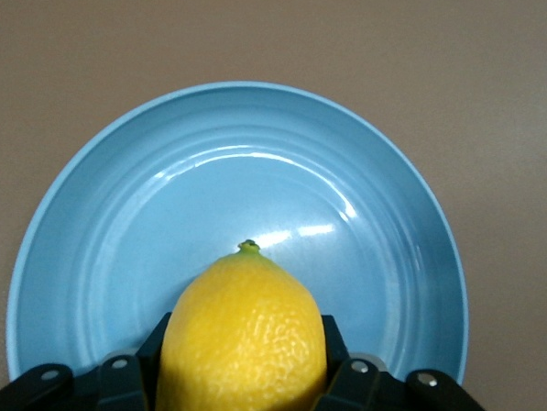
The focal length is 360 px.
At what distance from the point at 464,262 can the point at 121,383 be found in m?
0.190

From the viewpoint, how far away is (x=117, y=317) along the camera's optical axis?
0.471 feet

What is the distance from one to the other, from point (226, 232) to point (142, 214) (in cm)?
3.9

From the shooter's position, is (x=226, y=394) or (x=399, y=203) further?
(x=399, y=203)

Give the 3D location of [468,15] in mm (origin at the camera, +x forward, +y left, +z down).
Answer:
(266, -147, -143)

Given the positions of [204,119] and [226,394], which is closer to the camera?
[226,394]

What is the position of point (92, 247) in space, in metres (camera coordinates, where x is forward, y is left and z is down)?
(0.145, 0.075, 0.017)

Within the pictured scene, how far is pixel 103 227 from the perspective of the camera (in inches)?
5.85

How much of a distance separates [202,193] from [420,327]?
0.126 metres

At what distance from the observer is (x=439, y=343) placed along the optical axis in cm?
17.3

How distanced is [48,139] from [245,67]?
10.8 centimetres

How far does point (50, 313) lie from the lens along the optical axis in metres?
0.133

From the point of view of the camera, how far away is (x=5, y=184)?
0.507 feet

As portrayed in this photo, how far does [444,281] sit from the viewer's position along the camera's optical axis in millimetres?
178

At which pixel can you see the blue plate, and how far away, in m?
(204, 185), 0.170 m

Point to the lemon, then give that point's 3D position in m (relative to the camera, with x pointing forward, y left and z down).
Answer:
[241, 340], at (0.106, 0.010, 0.041)

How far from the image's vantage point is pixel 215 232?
16.7 cm

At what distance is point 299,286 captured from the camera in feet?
0.430

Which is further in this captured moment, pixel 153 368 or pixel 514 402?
pixel 514 402
